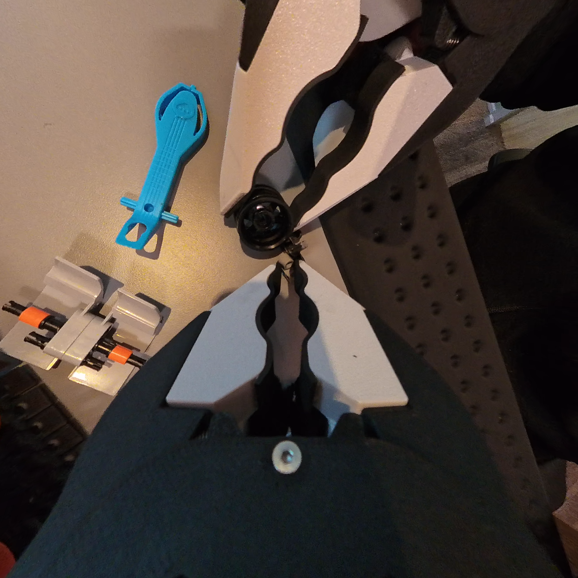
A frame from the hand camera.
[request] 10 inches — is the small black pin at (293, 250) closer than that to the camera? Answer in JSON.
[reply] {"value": true}
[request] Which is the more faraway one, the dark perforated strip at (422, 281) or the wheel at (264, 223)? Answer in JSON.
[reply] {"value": "dark perforated strip"}
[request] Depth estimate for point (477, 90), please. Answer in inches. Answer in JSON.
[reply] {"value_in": 3.9}
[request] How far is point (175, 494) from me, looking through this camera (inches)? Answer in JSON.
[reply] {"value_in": 1.7}
